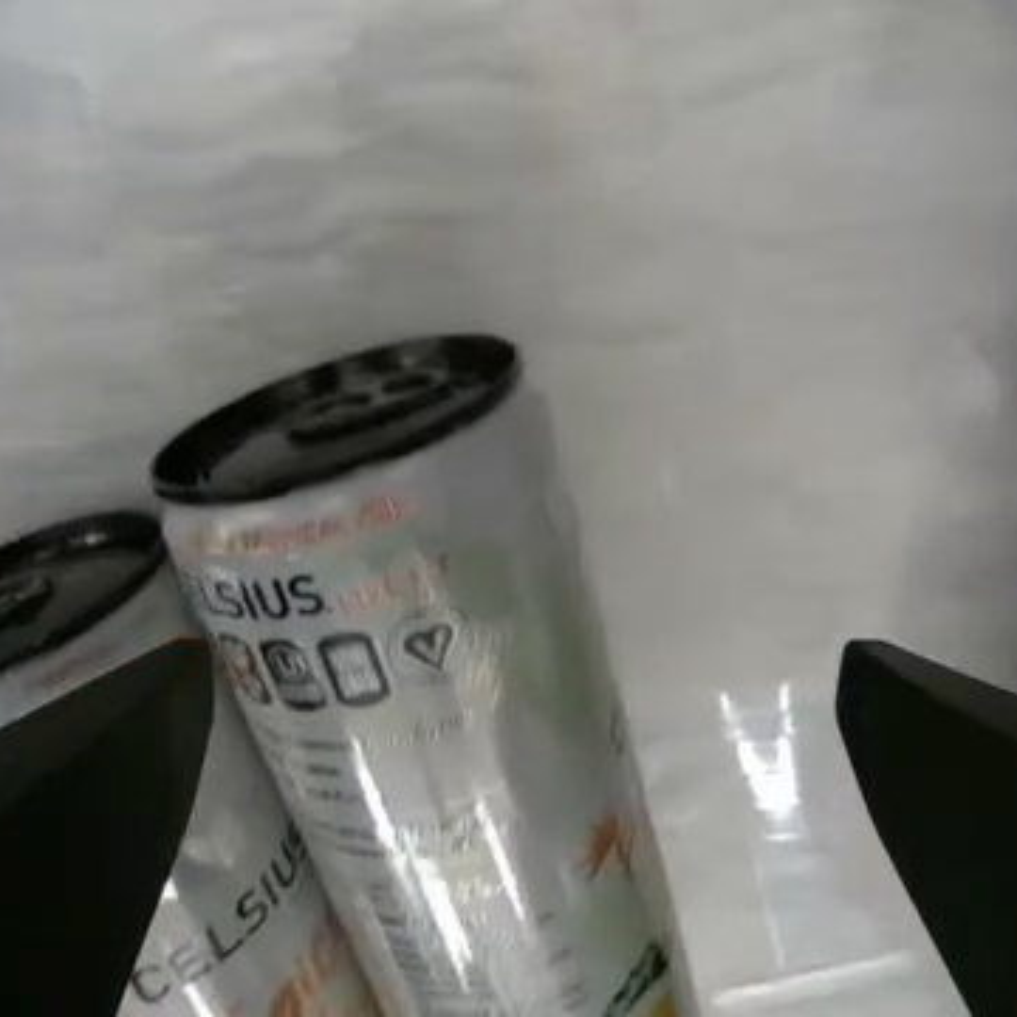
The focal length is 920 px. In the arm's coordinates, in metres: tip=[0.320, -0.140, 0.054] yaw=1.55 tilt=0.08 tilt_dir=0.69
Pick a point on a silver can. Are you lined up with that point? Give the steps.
Silver can: at (413, 704)
Going straight down, the gripper lands at: (510, 640)
Error right in the picture ≈ -0.013 m
Error up in the picture ≈ -0.008 m
Picture right, in the arm's axes = (cos(yaw), sin(yaw)) = (cos(1.55), sin(1.55)) = (0.021, 1.000)
Picture up, in the arm's axes = (-sin(yaw), cos(yaw)) = (-1.000, 0.021)
Move = error right · picture right + error up · picture up = -0.013 · (0.021, 1.000) + (-0.008) · (-1.000, 0.021) = (0.008, -0.013) m
New position = tip + move = (0.320, -0.140) + (0.008, -0.013) = (0.328, -0.153) m
Distance to move = √(0.008² + (-0.013)²) = 0.015 m
Lined up (within 0.02 m)? 0.015 < 0.02, so yes
